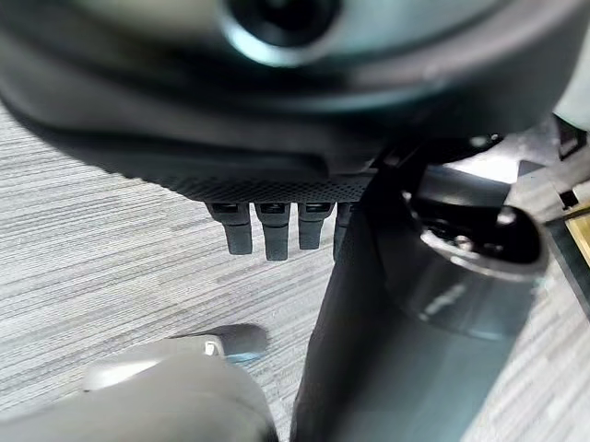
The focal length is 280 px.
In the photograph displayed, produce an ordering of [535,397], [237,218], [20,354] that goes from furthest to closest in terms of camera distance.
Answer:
[535,397], [20,354], [237,218]

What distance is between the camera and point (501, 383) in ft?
2.42

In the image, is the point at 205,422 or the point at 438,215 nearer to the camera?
the point at 438,215

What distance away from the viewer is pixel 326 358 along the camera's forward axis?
6.5 cm

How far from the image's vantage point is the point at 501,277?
0.04 meters

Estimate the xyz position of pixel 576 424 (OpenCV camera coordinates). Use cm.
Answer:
(80.3, 57.5, 81.7)

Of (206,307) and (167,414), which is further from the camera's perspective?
(206,307)

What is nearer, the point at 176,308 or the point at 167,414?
the point at 167,414

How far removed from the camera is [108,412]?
0.15 meters

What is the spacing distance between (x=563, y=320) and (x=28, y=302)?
134.1 cm

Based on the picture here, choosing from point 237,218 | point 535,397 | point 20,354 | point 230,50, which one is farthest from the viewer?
point 535,397

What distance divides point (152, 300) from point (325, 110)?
584 millimetres

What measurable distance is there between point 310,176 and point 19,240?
65.4 cm

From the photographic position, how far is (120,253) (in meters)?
0.52

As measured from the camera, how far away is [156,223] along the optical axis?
549 mm

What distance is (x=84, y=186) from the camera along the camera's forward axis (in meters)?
0.53

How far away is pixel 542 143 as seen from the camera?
5.5 cm

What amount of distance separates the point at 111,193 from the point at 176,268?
18.7 centimetres

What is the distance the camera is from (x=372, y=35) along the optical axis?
4.1 centimetres

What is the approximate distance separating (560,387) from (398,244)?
1.15 metres

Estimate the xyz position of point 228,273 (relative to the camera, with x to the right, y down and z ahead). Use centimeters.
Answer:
(-16.3, 8.4, 57.0)

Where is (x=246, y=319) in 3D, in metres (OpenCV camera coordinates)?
(-0.123, 0.175, 0.562)
